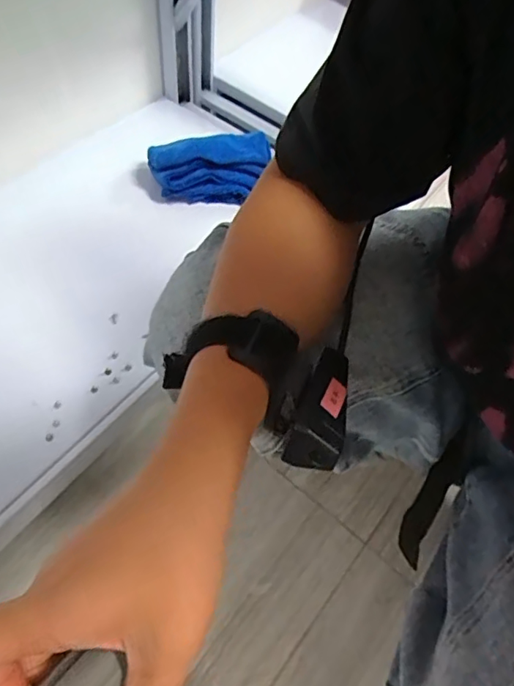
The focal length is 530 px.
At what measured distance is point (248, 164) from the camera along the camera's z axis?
0.761 meters

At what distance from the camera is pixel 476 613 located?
34.9cm

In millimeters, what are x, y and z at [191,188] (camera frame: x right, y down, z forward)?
(-95, -223, 754)

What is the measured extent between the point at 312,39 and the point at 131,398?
39.76 inches

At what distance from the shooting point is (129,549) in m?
0.226

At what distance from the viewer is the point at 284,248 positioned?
32.4 centimetres

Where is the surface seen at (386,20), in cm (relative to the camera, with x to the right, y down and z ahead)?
(7.3, -18.0, 28.8)

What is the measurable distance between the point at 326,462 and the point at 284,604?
1.405 ft

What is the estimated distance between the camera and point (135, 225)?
74.7 cm

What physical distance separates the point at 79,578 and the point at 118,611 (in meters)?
0.021

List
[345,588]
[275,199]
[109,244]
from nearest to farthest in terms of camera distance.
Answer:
1. [275,199]
2. [345,588]
3. [109,244]

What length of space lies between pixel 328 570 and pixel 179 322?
433 millimetres

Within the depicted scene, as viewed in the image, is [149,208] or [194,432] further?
[149,208]

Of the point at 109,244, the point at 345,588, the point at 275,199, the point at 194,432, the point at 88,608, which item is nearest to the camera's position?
the point at 88,608

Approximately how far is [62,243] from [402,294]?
48.3cm

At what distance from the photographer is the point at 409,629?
39.2 cm

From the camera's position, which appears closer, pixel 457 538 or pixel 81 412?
pixel 457 538

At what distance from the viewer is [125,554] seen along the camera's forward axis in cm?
22.6

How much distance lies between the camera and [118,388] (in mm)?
611

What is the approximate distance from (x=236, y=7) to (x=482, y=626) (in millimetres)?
934

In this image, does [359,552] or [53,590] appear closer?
[53,590]

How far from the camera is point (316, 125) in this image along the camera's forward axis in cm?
31.8

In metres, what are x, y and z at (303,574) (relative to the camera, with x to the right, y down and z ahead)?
(0.055, 0.275, 0.665)
